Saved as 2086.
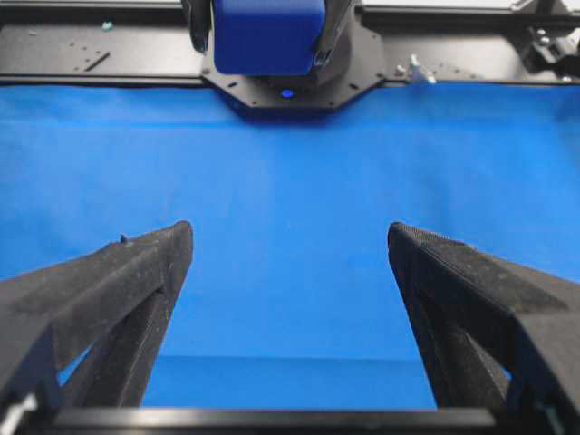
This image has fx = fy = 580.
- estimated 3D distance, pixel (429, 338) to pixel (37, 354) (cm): 8.5
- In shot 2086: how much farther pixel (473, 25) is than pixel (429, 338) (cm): 60.8
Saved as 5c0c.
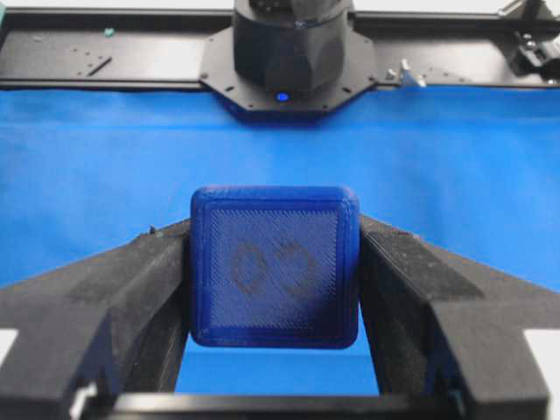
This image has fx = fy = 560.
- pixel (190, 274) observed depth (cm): 14.5
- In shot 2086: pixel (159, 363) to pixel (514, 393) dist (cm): 34.5
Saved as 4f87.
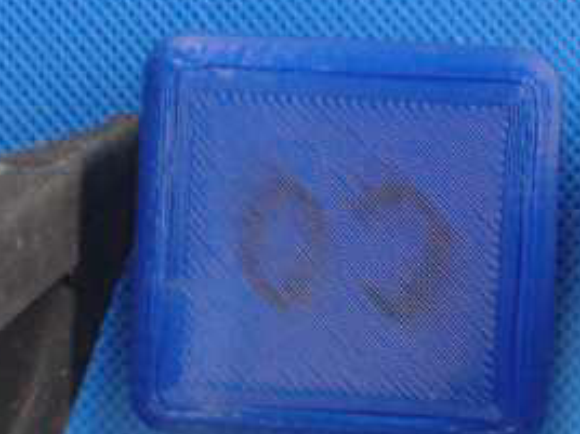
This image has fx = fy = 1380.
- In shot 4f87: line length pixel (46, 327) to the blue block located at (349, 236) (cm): 3.2
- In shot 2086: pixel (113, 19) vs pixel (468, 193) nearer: pixel (468, 193)
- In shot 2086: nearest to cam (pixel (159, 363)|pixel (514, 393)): pixel (514, 393)
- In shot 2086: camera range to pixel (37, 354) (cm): 8.9
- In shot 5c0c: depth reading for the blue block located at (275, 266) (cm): 13.8
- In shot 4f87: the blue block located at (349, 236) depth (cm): 14.3
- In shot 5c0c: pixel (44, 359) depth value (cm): 9.0
